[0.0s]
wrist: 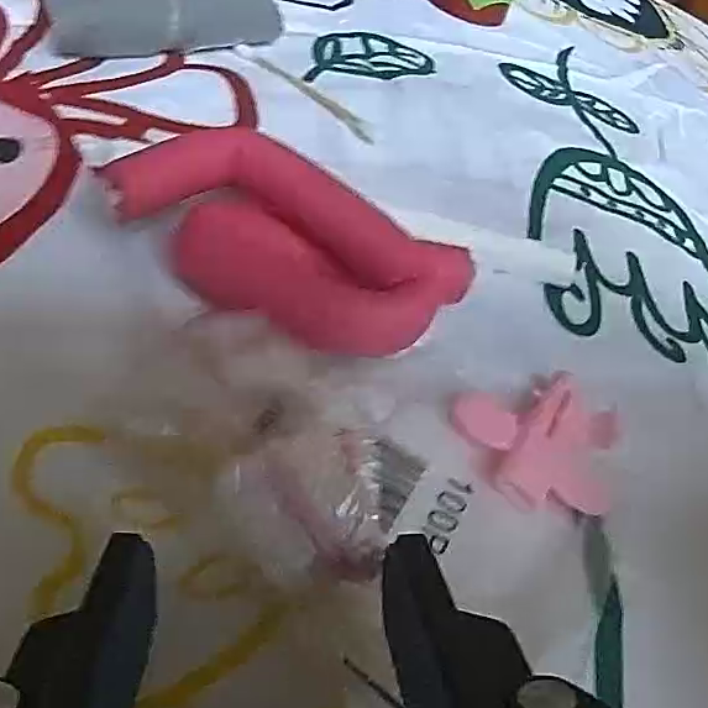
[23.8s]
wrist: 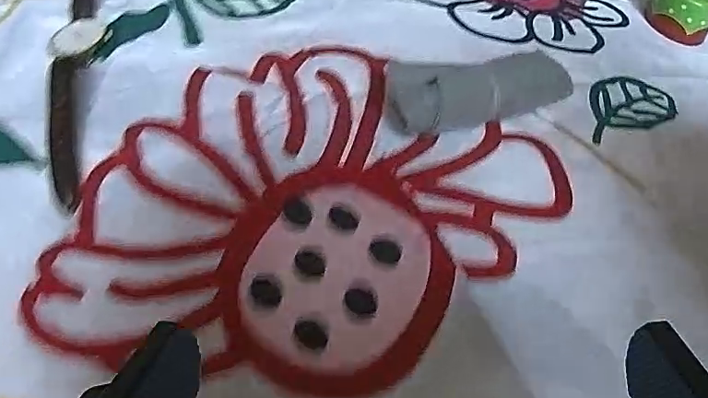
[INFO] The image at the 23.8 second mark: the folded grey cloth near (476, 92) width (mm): 26
